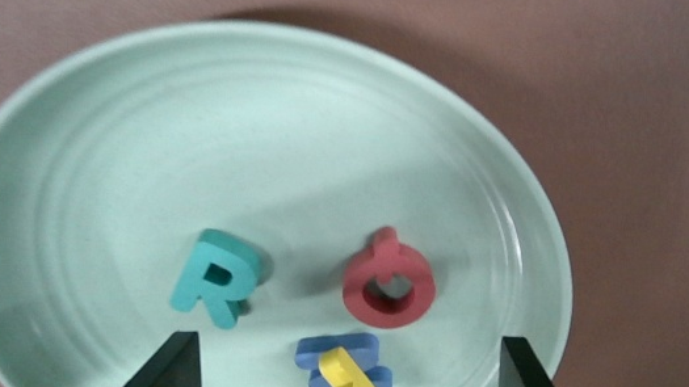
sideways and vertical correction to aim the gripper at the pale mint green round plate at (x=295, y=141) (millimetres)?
Left by 17 mm, up by 71 mm.
